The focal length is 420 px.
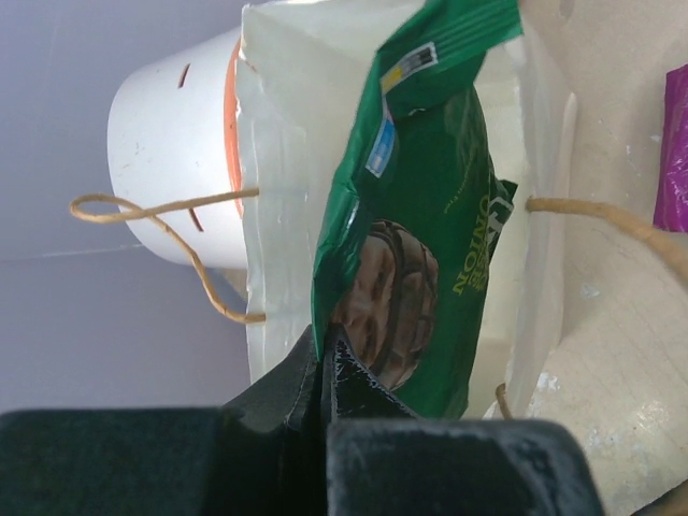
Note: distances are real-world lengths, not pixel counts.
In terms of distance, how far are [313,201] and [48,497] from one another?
0.245m

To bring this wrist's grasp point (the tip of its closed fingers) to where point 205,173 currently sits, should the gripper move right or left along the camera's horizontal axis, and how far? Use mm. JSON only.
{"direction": "left", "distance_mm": 102}

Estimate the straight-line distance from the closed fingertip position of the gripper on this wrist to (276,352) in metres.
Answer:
0.125

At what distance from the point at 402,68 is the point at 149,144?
0.288 meters

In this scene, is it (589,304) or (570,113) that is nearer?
(570,113)

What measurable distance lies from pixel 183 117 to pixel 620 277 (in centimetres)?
41.8

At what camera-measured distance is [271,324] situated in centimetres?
25.9

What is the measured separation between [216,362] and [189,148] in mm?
360

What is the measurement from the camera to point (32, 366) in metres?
0.453

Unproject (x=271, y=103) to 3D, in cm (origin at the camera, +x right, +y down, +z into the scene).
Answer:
(-4.4, -9.0, 23.8)

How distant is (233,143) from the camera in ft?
0.976

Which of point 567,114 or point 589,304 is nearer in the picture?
point 567,114

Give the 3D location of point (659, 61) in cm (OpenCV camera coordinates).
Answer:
(27.2, -17.5, 36.3)

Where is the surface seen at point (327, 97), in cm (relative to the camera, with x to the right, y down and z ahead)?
(-1.4, -10.2, 26.0)

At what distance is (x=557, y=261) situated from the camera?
0.391 metres

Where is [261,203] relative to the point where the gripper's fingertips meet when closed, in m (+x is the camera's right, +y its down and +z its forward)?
(-0.044, -0.059, 0.102)

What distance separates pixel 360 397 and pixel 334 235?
5.0 centimetres

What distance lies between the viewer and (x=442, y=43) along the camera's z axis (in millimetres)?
132

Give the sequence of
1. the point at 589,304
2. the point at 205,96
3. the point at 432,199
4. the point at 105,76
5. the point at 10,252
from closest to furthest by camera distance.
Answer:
the point at 432,199
the point at 205,96
the point at 589,304
the point at 105,76
the point at 10,252

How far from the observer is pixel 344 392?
0.086 metres

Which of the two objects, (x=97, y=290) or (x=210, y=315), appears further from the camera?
(x=210, y=315)

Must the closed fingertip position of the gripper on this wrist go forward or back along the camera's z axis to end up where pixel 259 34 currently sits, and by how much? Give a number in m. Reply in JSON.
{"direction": "forward", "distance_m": 0.073}

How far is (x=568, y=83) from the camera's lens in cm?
39.9

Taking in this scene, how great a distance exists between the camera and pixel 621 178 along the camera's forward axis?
1.274ft

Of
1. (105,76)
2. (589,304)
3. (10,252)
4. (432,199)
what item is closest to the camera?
(432,199)

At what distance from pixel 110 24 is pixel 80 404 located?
16.41 inches

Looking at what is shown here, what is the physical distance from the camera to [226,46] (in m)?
0.310
